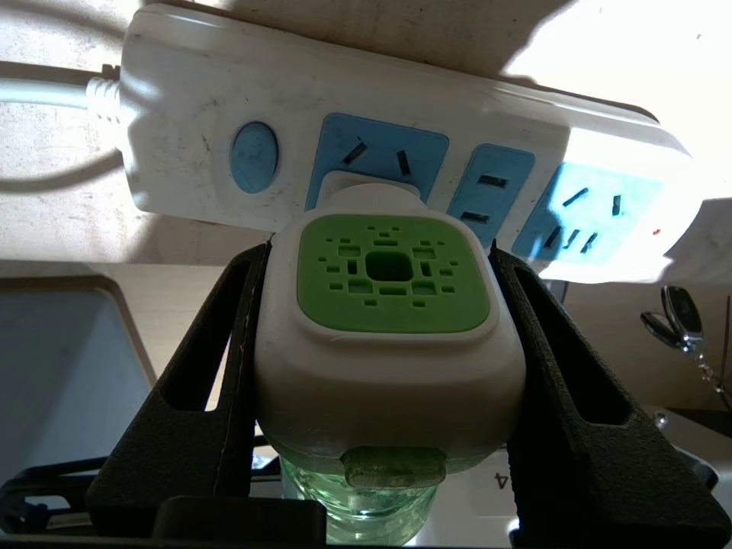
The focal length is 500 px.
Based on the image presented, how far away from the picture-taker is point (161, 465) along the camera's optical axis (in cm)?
6.5

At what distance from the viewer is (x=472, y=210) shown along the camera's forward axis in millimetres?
149

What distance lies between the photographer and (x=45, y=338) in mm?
1050

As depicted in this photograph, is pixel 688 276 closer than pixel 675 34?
No

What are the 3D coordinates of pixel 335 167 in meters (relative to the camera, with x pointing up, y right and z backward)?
(0.030, -0.009, -0.138)

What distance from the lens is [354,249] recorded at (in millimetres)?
92

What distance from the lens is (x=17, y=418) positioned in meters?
0.914

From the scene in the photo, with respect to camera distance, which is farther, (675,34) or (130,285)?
(130,285)

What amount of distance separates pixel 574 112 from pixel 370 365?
11.5 cm

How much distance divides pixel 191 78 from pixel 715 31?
6.16 inches

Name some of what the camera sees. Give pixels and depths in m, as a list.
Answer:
- white power strip (198, 91): 0.124 m
- round blue button (253, 157): 0.135 m

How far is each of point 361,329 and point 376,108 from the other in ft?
0.237

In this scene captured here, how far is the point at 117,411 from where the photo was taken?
112.8 cm

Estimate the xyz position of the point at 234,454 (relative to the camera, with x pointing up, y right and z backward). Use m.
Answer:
(-0.027, -0.020, -0.073)

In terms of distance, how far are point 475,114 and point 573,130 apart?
0.030 m

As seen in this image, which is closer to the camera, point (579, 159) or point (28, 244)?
point (579, 159)

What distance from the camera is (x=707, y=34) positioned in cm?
15.8

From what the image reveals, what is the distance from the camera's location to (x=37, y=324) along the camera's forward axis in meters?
1.068
